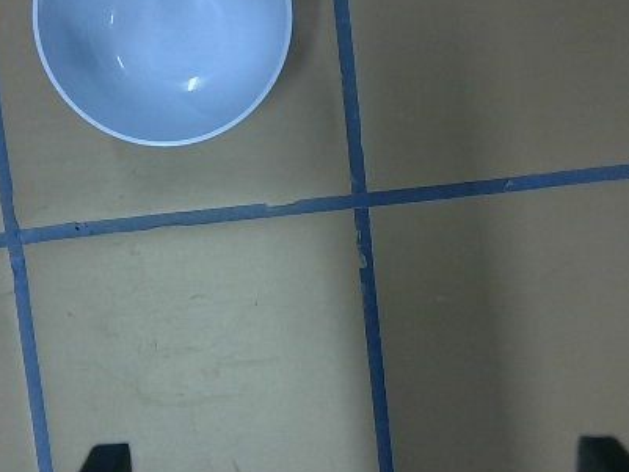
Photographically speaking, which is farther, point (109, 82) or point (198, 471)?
point (198, 471)

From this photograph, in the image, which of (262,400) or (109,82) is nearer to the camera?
(109,82)

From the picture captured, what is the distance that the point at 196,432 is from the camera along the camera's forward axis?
51.8 cm

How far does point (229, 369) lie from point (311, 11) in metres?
0.25

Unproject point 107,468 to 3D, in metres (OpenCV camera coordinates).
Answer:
(-0.038, 0.043, 0.135)

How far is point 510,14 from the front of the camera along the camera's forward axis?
1.577 feet

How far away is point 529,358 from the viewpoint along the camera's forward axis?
0.51m

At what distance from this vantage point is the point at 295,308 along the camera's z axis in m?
0.51

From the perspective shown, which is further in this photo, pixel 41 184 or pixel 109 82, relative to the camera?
pixel 41 184

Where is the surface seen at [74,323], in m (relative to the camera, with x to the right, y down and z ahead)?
(-0.167, 0.061, 0.505)

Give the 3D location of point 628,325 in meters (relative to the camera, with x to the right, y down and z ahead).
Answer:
(0.216, 0.061, 0.512)

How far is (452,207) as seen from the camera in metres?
0.50

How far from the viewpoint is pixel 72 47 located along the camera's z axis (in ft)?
1.43

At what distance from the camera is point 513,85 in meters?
0.49

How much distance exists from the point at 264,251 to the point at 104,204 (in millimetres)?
114

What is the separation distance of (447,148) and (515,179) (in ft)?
0.17

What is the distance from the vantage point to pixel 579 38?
0.48 metres

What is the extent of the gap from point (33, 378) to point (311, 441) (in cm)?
20.0

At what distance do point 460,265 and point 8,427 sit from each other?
336 millimetres

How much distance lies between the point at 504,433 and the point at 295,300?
174mm

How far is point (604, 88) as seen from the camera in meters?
0.49
